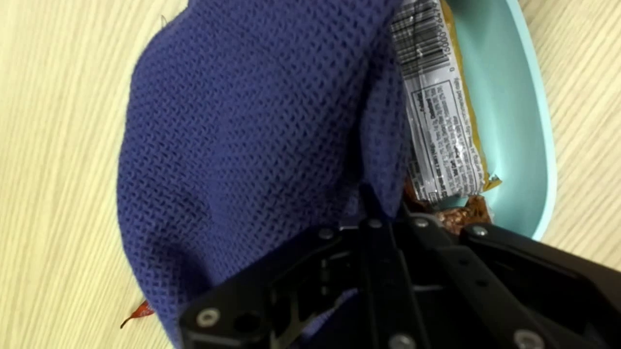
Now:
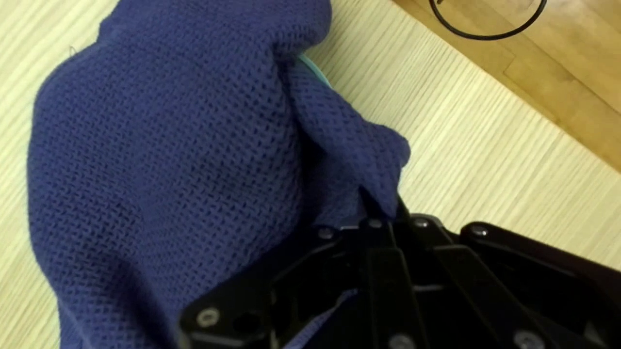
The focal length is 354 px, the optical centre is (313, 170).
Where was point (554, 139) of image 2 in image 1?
out of view
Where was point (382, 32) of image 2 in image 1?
out of view
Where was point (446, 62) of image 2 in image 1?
out of view
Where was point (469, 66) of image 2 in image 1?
out of view
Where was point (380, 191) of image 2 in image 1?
moved
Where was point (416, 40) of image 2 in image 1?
out of view
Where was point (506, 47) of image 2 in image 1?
out of view
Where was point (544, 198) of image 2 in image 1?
out of view
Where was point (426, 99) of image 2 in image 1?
out of view
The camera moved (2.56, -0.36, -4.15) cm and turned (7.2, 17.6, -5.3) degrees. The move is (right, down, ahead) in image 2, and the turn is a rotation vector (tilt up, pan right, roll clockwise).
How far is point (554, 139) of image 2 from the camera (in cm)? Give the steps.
In image 1: out of view, so can't triangulate
Depth: about 26.0 cm
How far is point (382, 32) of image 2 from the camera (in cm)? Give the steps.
In image 1: out of view, so can't triangulate
Depth: about 24.6 cm
